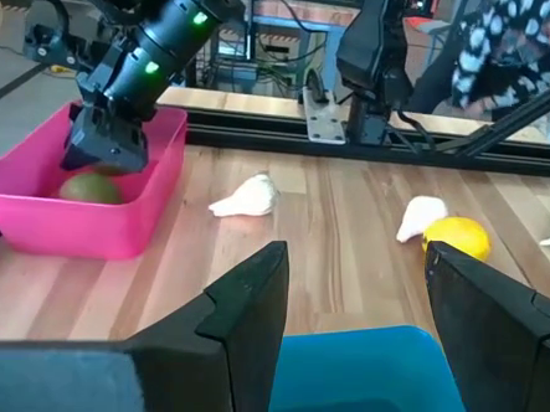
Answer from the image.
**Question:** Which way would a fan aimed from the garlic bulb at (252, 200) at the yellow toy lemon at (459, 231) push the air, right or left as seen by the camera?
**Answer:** right

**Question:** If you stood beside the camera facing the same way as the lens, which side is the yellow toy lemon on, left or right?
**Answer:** right

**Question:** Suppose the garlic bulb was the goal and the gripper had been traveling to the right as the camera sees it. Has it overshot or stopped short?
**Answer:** overshot

